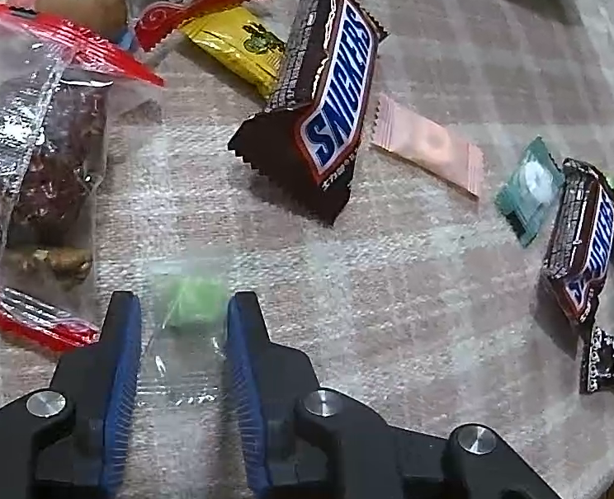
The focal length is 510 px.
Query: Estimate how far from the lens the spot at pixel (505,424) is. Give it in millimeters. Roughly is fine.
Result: That's 173 mm.
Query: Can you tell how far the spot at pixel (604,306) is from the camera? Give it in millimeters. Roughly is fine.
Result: Somewhere near 216 mm.
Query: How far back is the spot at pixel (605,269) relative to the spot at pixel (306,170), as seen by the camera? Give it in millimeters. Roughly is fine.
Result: Roughly 50 mm.
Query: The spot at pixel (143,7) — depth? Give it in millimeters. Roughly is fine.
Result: About 127 mm from the camera.
